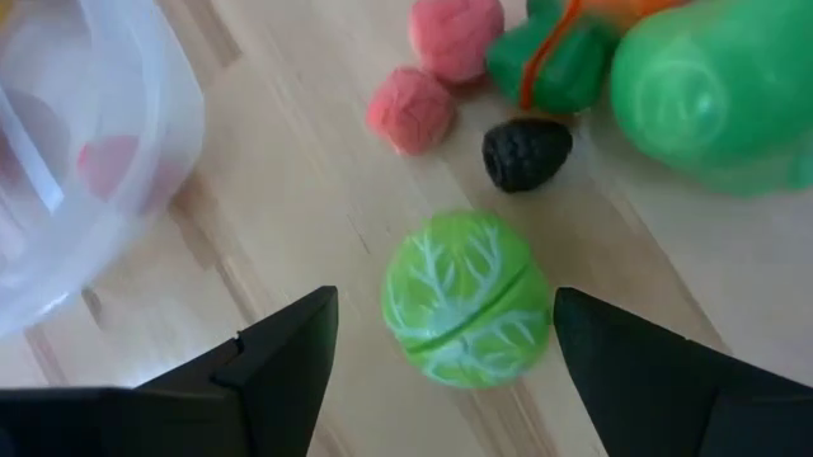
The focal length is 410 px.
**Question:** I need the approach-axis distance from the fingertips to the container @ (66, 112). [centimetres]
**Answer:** 10

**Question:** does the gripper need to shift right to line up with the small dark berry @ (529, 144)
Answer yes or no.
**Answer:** yes

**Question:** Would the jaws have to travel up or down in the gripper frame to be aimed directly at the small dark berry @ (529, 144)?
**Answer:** up

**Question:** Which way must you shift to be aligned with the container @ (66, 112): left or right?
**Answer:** left

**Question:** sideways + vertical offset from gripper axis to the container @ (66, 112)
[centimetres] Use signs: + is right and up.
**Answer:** [-17, 4]

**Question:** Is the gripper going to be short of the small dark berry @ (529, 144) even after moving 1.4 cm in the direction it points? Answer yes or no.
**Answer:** yes

